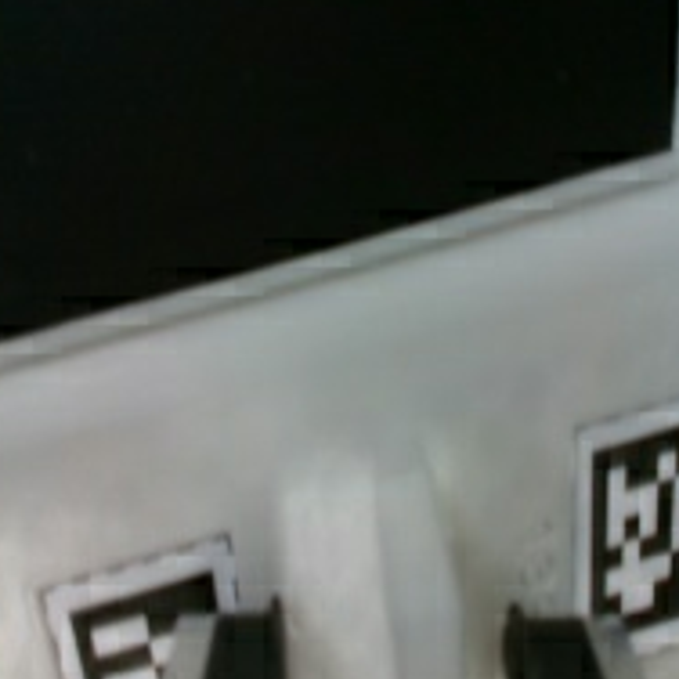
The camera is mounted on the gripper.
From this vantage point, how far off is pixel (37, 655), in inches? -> 4 inches from the camera.
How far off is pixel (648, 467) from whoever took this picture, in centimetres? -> It's about 9 centimetres away.
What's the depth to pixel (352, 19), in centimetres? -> It's 8 centimetres away.
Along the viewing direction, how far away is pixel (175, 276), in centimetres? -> 8 centimetres.
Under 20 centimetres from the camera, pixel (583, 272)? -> yes
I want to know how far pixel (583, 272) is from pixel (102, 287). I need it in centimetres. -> That's roughly 7 centimetres.
